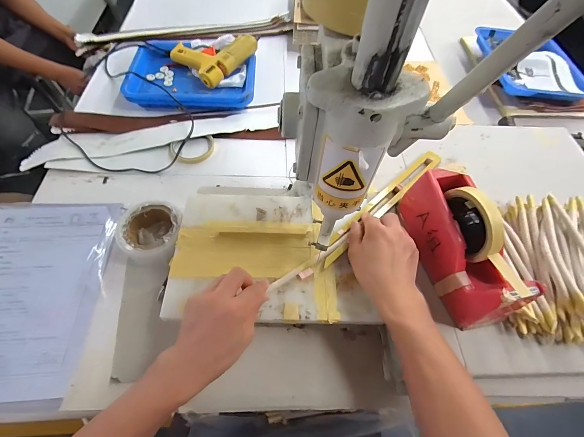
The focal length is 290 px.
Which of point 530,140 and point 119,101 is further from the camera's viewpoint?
point 119,101

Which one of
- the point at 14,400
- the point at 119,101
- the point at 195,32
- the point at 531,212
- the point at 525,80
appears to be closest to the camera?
the point at 14,400

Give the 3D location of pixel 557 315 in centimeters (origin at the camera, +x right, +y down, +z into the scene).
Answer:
(33.0, 12.1, 37.0)

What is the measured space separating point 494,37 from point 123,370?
1089 millimetres

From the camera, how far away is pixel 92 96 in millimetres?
647

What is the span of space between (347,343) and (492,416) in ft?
0.59

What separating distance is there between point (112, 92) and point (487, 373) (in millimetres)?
880

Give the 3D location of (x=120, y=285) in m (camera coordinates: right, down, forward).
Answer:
(-0.265, 0.103, 0.447)

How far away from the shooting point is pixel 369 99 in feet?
0.66

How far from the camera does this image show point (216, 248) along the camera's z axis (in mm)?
429

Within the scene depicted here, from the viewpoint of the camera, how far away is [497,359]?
14.78 inches

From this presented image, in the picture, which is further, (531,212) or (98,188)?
(98,188)

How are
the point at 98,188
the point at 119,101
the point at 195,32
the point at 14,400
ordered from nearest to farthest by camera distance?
the point at 14,400 → the point at 98,188 → the point at 119,101 → the point at 195,32

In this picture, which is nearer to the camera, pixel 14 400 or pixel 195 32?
pixel 14 400

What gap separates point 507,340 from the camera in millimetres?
385

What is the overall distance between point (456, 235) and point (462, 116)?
444 mm

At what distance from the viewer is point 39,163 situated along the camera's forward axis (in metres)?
0.56

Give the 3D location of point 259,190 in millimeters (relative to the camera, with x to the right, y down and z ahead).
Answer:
(-64, -53, 560)

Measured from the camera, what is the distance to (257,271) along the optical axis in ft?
1.37

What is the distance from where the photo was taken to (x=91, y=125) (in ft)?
1.95

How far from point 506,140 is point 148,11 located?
998 mm

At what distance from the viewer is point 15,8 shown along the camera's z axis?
944mm

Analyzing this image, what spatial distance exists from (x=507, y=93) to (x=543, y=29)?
2.150 feet
